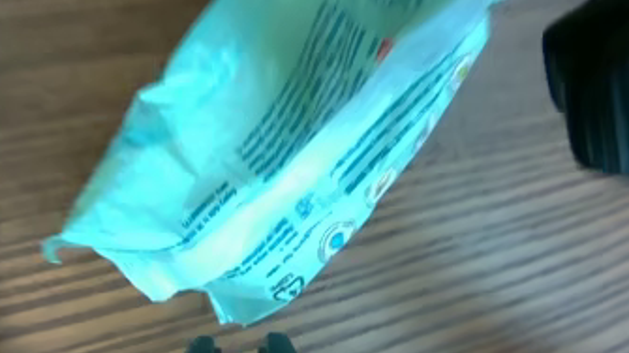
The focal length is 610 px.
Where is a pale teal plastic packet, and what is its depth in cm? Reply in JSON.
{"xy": [273, 134], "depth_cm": 13.5}
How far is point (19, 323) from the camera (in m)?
0.16
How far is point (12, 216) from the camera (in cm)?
15.3
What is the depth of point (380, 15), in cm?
13.2
